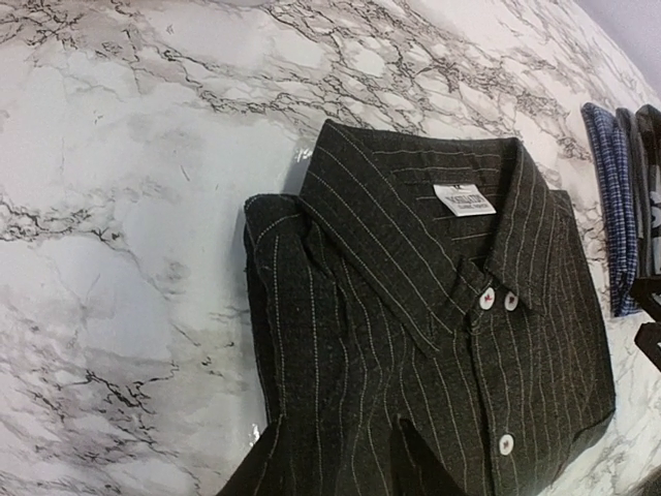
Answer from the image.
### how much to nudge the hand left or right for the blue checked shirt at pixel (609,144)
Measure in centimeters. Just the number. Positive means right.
26.8

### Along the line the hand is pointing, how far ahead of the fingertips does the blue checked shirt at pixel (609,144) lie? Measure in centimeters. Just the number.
22.0

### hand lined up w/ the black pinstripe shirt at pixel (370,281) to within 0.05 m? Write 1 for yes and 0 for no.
1

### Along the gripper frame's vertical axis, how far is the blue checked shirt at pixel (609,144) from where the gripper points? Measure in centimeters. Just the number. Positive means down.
-7.8

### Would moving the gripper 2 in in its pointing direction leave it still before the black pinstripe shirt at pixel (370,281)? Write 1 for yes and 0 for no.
1

